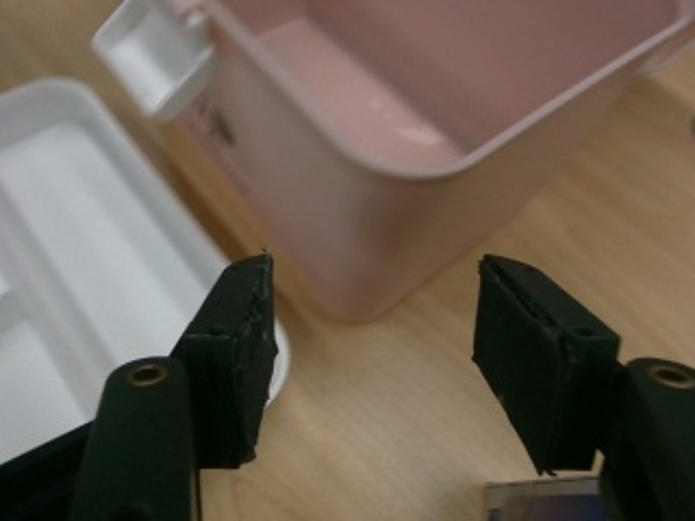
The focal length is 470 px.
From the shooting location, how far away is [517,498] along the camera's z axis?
17.8 cm

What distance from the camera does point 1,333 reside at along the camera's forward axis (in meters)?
0.21

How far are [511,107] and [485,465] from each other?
187mm

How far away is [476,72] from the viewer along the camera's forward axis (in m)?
0.27

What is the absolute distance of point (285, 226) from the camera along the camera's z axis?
0.730ft

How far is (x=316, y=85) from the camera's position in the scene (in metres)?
0.31

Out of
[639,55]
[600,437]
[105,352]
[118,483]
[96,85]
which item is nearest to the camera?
[118,483]

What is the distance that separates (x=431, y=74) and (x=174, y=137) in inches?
6.34

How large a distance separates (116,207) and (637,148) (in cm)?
32.4

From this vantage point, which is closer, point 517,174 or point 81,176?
point 517,174

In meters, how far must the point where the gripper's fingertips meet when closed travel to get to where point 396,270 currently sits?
0.08

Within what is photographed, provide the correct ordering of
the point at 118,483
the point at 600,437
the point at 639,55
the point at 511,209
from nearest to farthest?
the point at 118,483 → the point at 600,437 → the point at 639,55 → the point at 511,209

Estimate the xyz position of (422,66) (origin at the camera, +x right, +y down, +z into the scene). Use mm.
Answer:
(47, -122, 296)

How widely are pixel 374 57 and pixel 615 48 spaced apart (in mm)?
153

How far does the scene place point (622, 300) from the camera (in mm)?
258

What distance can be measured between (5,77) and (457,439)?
1.099 ft

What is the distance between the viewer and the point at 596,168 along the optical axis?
0.30 m

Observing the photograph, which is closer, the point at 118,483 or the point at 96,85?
the point at 118,483

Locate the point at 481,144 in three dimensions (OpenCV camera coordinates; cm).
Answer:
(8.1, -7.1, 28.8)

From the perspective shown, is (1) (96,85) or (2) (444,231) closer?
(2) (444,231)

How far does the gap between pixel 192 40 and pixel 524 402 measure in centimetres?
15.6

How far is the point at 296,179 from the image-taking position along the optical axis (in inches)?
6.97

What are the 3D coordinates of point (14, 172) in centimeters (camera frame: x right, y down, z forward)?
(-18.4, -4.9, 25.5)

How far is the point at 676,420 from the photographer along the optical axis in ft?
0.20

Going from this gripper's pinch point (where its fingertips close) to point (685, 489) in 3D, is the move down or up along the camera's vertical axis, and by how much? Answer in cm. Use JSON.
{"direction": "down", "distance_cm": 1.8}

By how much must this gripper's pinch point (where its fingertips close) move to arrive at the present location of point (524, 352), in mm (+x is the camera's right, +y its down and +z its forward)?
(24, 9, -32)

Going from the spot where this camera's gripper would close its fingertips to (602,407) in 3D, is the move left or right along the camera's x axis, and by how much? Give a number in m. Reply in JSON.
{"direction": "right", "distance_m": 0.032}
